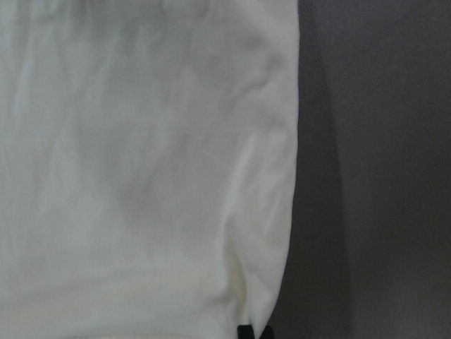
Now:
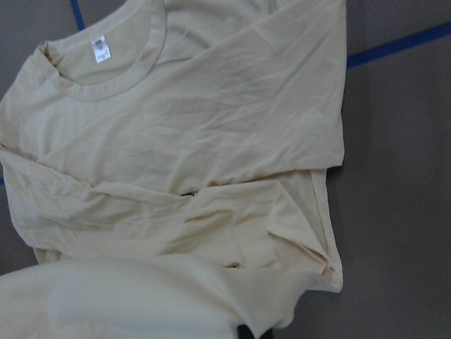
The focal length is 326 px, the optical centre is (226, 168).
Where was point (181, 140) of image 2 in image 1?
out of view
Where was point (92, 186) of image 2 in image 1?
out of view
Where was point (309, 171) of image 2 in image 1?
out of view
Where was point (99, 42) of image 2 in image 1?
out of view
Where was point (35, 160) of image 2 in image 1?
out of view
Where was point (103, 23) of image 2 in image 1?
out of view
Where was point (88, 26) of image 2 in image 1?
out of view
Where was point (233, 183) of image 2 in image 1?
out of view
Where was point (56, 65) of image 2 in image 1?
out of view
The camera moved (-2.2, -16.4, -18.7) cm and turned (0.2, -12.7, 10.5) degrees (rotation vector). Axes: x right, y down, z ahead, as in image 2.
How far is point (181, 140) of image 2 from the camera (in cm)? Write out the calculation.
In image 1: out of view, so can't triangulate
Depth ≈ 35.1 cm
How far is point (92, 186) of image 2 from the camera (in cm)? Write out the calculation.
In image 1: out of view, so can't triangulate
Depth ≈ 40.1 cm
